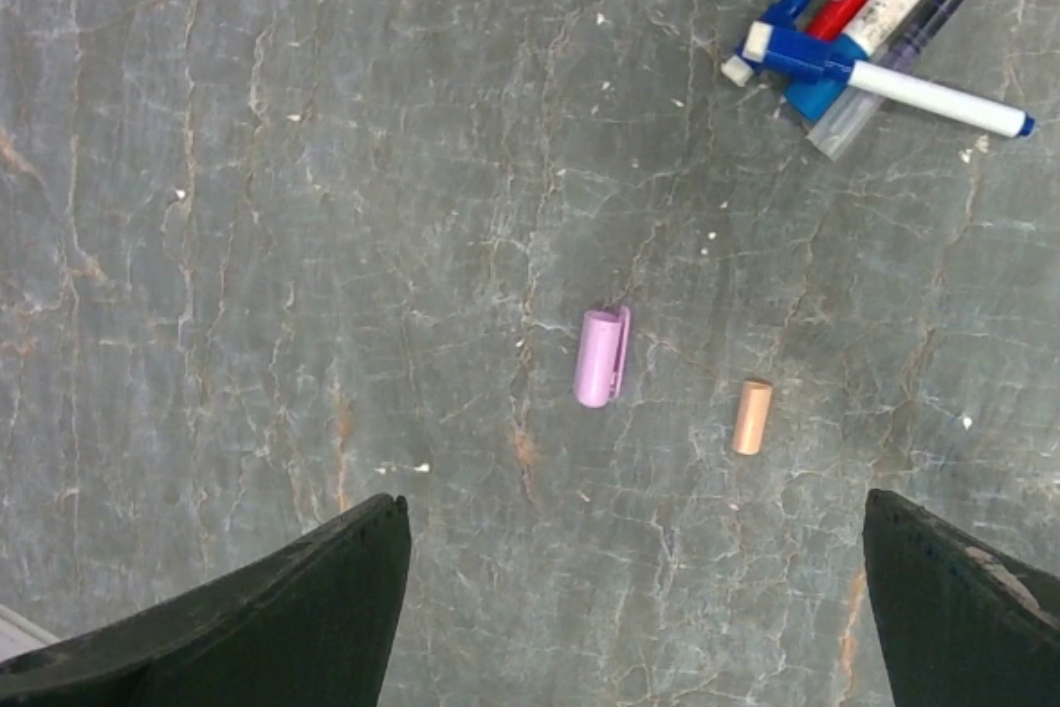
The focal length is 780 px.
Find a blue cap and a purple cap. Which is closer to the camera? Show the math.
Blue cap: pixel (808, 96), depth ≈ 29.8 cm
Purple cap: pixel (606, 327), depth ≈ 33.2 cm
Depths: 29.8 < 33.2
Closer: blue cap
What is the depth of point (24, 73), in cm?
39.8
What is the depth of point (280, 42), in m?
0.359
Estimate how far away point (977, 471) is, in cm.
32.7
